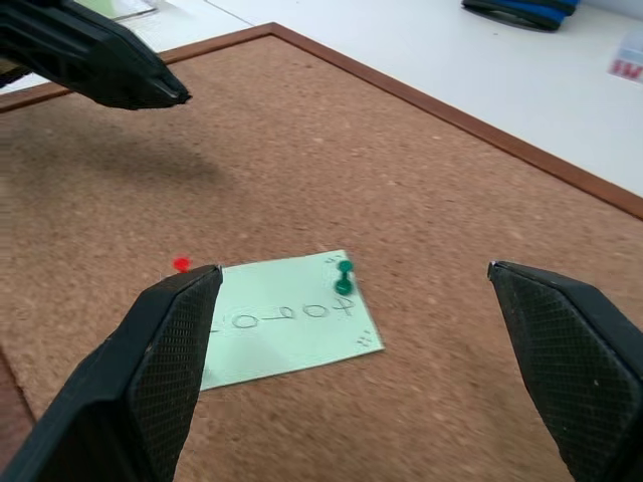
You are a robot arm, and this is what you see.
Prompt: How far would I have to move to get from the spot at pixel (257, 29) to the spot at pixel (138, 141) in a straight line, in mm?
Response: About 175 mm

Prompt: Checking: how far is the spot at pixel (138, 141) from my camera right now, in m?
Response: About 0.224 m

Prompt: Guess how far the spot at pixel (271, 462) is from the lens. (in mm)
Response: About 119 mm

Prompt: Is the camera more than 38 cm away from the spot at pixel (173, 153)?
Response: No

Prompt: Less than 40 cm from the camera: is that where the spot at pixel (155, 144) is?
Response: Yes

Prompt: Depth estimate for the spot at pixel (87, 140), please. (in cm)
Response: About 22.2 cm

